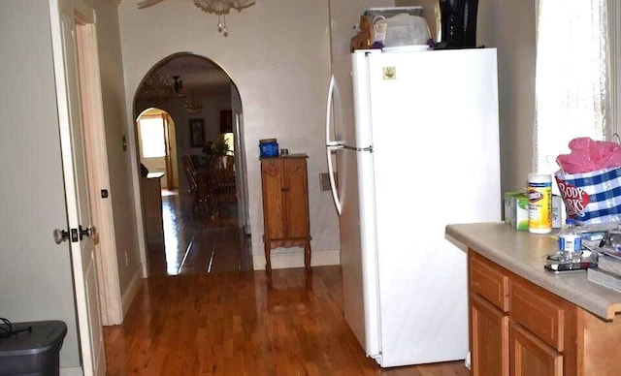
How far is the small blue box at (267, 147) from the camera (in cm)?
569.1
